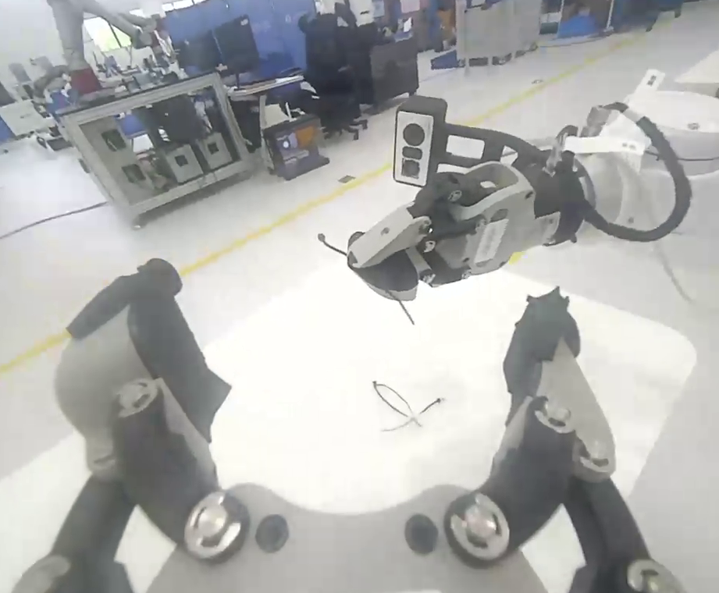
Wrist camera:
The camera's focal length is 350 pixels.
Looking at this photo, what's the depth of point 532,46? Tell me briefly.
The range from the camera to point 532,46 is 480.2 cm.
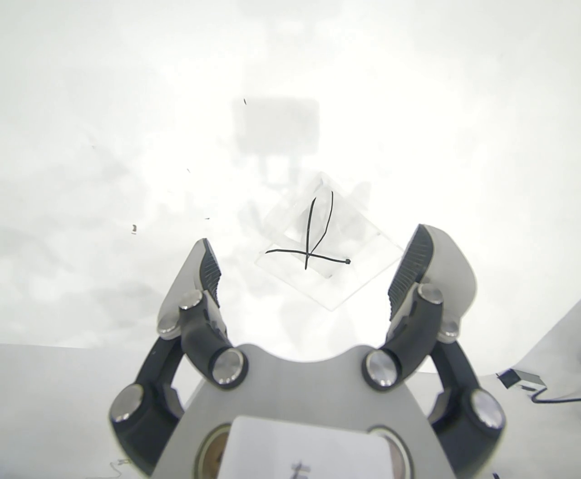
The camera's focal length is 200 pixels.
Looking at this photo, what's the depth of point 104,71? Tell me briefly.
The range from the camera to point 104,71 is 14.6 cm.
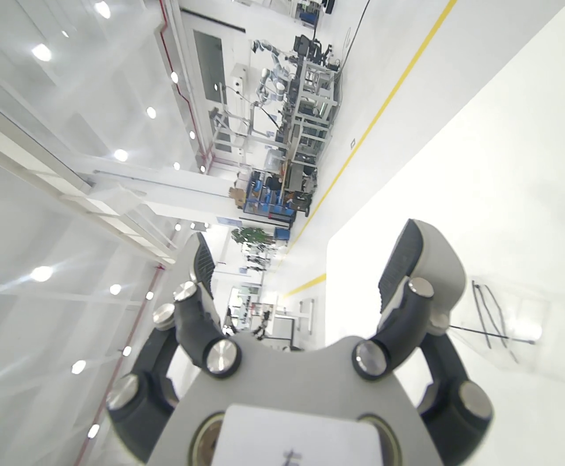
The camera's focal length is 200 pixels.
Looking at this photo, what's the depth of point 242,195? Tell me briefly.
The range from the camera to point 242,195 is 522.9 cm.
